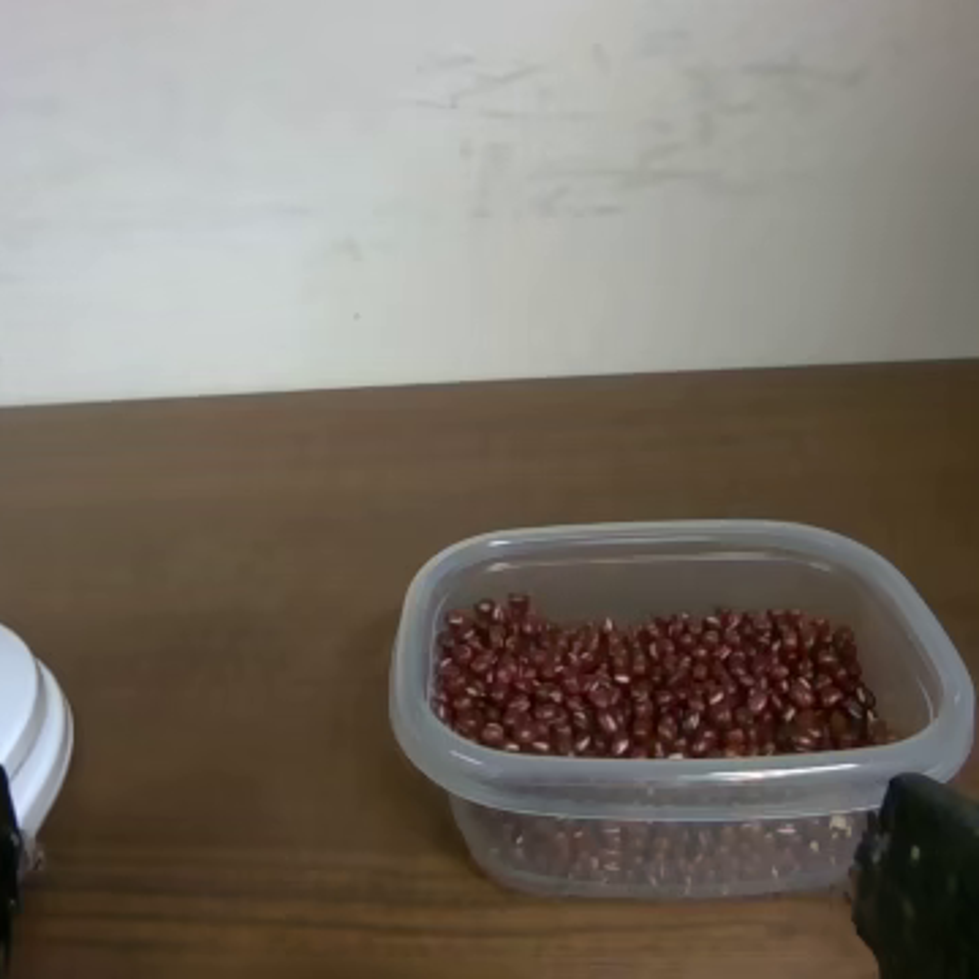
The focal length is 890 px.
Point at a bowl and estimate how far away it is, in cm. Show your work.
Position in the image: (588, 828)
Endpoints: (390, 711), (972, 711)
Size in pixels = 972 − 390 = 582 px
Actual size ≈ 15.6 cm
Depth = focal length × actual size ÷ size in pixels = 890 × 15.6 ÷ 582 = 23.9 cm
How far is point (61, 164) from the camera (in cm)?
56.5
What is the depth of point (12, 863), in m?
0.095
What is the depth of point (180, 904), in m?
0.280
